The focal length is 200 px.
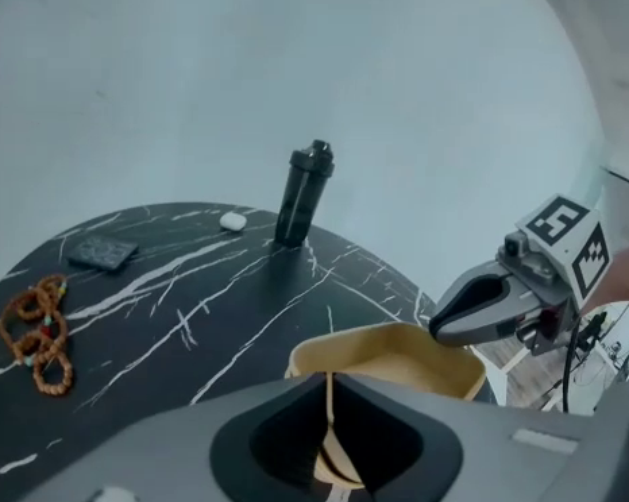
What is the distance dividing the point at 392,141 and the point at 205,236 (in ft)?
2.433

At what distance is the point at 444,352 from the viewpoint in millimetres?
175

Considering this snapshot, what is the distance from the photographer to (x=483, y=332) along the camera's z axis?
139 mm

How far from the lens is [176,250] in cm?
30.6

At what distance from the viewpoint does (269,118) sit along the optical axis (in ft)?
2.132

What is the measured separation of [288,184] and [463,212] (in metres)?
0.966

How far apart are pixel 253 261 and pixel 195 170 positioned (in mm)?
579

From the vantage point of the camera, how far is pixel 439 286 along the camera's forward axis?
1149 mm

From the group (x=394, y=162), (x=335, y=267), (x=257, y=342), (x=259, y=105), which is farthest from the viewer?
(x=394, y=162)

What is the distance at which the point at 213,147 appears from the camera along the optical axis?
0.667 metres

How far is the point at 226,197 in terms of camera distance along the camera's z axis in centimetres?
76.3

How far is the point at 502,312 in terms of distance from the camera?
0.136m

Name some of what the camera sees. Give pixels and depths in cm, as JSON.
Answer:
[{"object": "container", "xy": [402, 358], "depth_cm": 20.1}]

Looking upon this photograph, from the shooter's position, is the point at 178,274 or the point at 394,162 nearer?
the point at 178,274

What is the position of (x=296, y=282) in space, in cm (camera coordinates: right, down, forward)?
(-3.1, 5.3, 33.5)

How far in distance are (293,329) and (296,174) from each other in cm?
28.1

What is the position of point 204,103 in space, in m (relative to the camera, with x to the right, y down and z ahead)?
(-0.378, -0.514, 0.585)

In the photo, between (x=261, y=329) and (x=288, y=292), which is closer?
(x=261, y=329)
